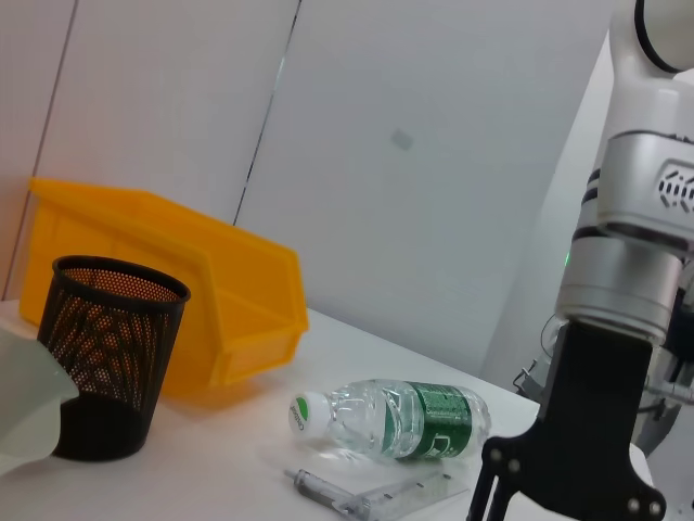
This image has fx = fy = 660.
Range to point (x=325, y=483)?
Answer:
43.5 cm
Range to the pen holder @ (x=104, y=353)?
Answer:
38.2 cm
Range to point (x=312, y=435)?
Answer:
47.5 cm
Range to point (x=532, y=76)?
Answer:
84.7 cm
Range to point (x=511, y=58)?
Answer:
85.1 cm
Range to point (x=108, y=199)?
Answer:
60.2 cm
